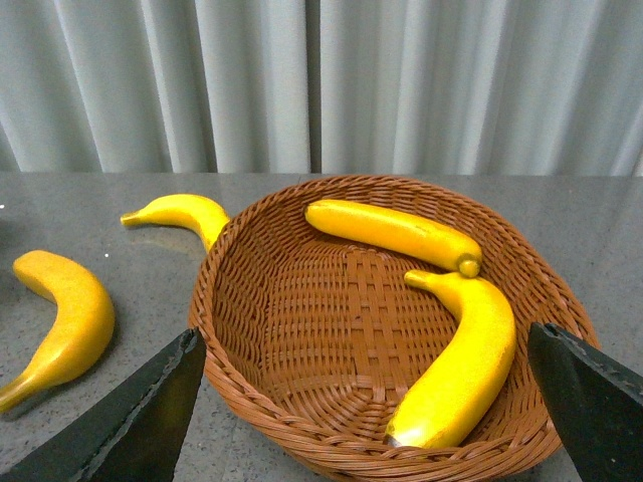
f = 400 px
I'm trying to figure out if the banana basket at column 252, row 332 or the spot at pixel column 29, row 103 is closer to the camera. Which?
the banana basket at column 252, row 332
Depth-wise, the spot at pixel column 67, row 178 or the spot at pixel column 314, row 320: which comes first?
the spot at pixel column 314, row 320
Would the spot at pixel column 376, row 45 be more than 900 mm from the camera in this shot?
no
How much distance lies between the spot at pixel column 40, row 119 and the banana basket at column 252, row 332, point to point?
574 mm
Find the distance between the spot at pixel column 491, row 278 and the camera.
340 mm
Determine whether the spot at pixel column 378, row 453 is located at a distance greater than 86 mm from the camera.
yes
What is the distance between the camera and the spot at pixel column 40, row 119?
625 mm
